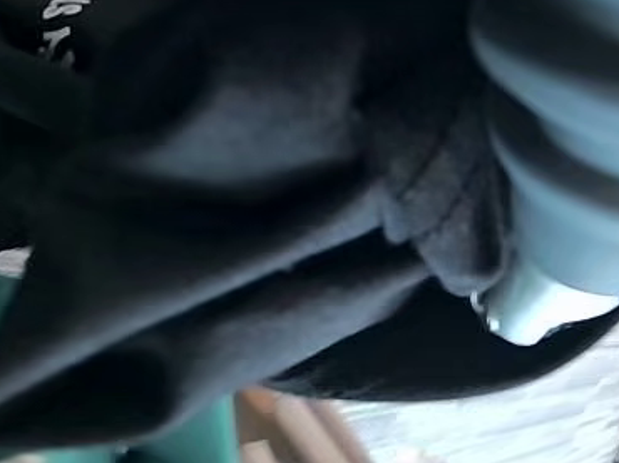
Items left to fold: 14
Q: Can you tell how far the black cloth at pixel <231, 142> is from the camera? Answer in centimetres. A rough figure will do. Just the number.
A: 8
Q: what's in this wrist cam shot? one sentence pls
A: A close-up of bunched dark fabric next to a ribbed grey-blue gripper part, with bits of green, brown and a pale surface behind.
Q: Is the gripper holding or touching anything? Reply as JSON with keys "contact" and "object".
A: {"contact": true, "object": "dark fabric"}
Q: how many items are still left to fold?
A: 14 items
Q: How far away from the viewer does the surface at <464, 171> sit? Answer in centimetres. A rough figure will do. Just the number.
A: 8
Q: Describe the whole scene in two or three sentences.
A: Dark, folded fabric fills most of the view, with a ribbed grey-blue part at the right edge. Along the bottom there's something green, something brownish and a pale, streaky surface. There is some white marking on a dark area at the top left, and the image is fairly blurry.
